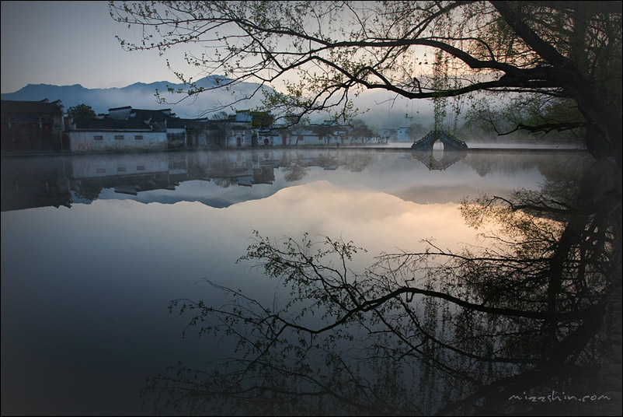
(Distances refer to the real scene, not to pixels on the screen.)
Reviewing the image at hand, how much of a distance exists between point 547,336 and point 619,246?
55.2 inches

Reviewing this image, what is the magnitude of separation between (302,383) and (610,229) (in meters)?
8.83

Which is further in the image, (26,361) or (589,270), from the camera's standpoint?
(589,270)

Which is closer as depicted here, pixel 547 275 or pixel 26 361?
pixel 26 361

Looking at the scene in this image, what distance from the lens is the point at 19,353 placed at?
375 centimetres

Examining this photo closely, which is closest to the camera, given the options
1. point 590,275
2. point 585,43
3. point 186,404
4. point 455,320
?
point 186,404

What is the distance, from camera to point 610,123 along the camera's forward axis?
5016mm

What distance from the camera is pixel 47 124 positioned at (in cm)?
3061

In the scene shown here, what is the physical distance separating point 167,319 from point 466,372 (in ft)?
12.0

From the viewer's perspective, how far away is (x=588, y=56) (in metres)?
8.57

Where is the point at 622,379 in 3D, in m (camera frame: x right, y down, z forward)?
(2.91, 1.59, 3.22)

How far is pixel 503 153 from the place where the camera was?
42.3m

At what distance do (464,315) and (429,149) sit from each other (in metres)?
48.9

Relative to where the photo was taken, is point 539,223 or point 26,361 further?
point 539,223

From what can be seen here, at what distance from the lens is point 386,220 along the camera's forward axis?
984 centimetres

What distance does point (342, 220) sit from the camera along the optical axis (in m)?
9.74

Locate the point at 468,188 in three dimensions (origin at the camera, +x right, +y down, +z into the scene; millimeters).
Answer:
(7161, -902, 15695)

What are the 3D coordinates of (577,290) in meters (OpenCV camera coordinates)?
(4.21, 1.30, 5.45)

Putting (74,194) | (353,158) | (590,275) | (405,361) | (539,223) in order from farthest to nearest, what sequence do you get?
(353,158) → (74,194) → (539,223) → (590,275) → (405,361)

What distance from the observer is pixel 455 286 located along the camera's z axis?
18.6ft

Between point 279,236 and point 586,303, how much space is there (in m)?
5.74

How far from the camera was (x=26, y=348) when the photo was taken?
151 inches

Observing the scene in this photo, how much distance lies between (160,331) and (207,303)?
82cm
